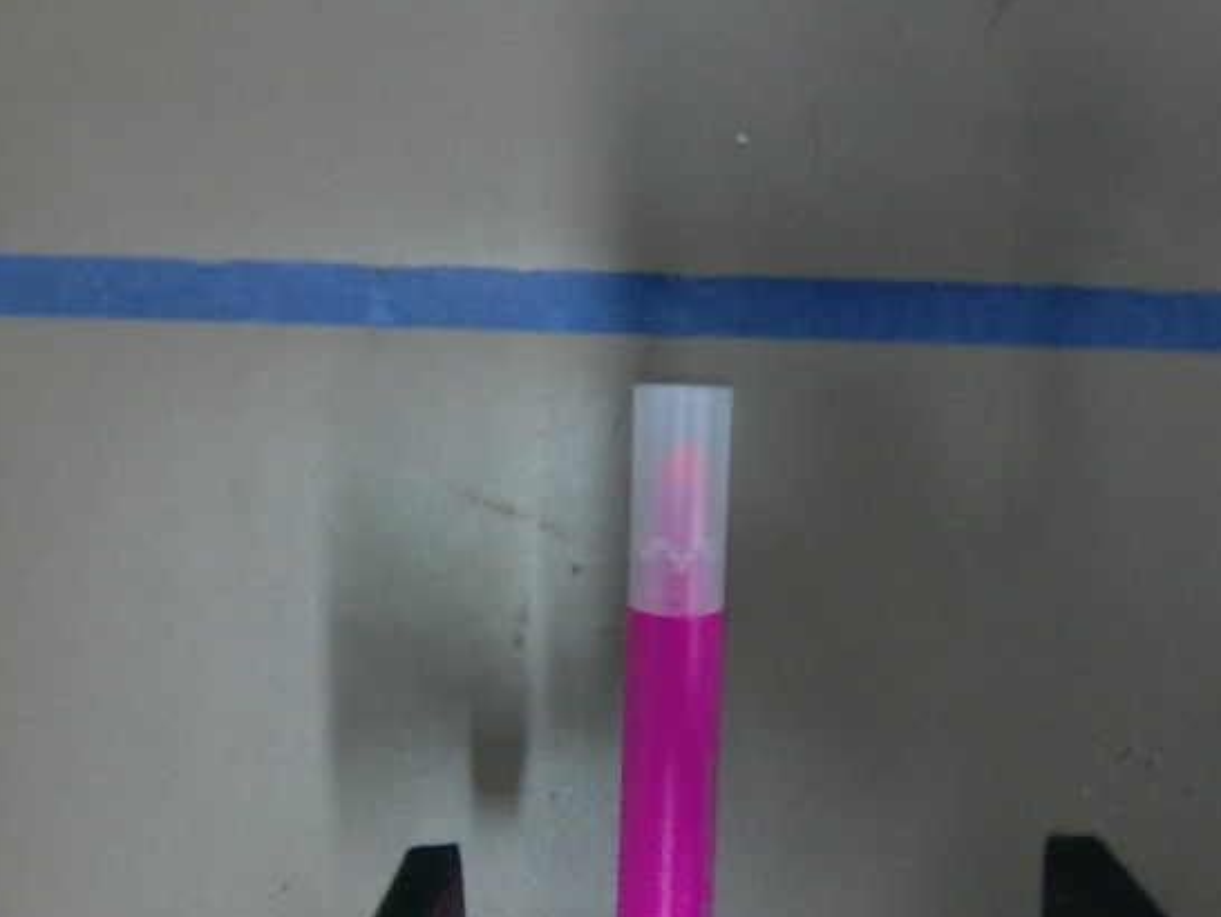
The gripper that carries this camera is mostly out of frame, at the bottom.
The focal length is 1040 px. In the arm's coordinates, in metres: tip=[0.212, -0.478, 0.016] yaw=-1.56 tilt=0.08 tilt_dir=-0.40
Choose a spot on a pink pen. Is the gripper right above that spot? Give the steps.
Pink pen: at (676, 786)
Going straight down, the gripper lands at: (738, 833)
Error right in the image ≈ -0.010 m
Error up in the image ≈ 0.011 m
Image right, in the arm's axes = (cos(yaw), sin(yaw)) = (cos(-1.56), sin(-1.56)) = (0.011, -1.000)
Image up, in the arm's axes = (-sin(yaw), cos(yaw)) = (1.000, 0.011)
Move = error right * image right + error up * image up = -0.010 * (0.011, -1.000) + 0.011 * (1.000, 0.011) = (0.011, 0.010) m
Target = tip + move = (0.212, -0.478) + (0.011, 0.010) = (0.223, -0.468) m
Distance to move = sqrt(0.011^2 + 0.010^2) = 0.015 m
Lined up (within 0.02 m)? 0.015 < 0.02, so yes
